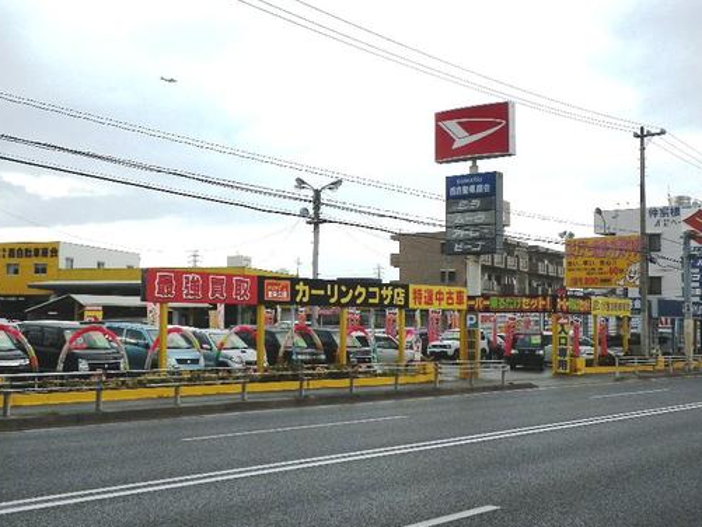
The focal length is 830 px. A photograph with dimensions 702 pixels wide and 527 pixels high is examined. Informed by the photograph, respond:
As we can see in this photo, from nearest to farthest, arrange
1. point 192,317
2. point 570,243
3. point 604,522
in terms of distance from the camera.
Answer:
point 604,522 < point 570,243 < point 192,317

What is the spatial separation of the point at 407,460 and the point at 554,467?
1.89 m

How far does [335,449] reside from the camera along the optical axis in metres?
12.1

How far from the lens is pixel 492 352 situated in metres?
48.0

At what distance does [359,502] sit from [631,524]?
2.53 meters

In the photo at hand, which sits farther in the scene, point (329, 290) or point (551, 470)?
point (329, 290)

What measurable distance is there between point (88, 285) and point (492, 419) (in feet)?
171

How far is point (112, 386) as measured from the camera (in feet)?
62.1

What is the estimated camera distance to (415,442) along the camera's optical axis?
13.0 meters

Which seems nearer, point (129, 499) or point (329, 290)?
point (129, 499)

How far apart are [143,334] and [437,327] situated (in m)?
33.5

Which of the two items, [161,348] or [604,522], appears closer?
[604,522]

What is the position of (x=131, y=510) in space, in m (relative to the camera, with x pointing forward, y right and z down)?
(7.71, -2.04, 2.29)

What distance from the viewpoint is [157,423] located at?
16.0 meters

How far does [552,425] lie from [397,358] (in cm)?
1893

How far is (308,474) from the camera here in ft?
32.3

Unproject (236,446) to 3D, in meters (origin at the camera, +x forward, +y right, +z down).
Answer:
(12.41, -1.72, 2.73)

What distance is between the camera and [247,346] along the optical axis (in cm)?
2907

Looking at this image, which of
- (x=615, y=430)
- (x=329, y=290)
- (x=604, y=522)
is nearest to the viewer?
(x=604, y=522)

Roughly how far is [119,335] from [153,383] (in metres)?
5.80

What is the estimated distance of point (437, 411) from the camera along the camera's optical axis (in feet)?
62.5

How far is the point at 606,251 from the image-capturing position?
5208 cm

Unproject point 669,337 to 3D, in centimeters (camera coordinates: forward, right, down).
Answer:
(6250, 2380, 550)
